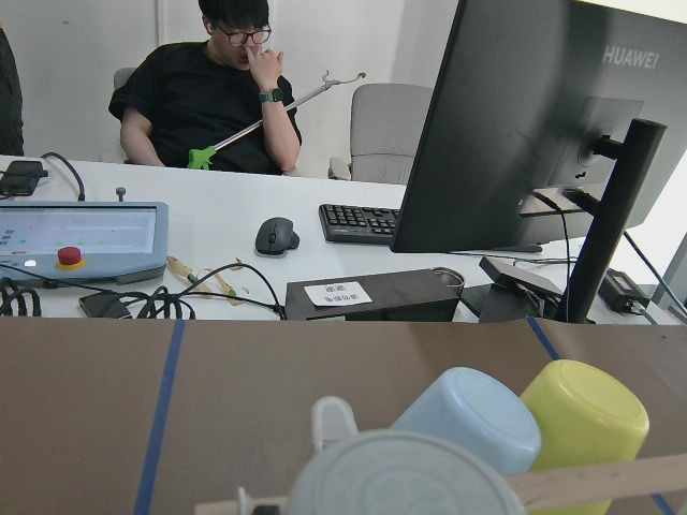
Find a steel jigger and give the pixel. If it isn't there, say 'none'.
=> none
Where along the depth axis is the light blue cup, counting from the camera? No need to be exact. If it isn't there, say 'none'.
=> About 221 mm.
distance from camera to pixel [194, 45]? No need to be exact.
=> About 1504 mm.
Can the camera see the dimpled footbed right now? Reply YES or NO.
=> NO.
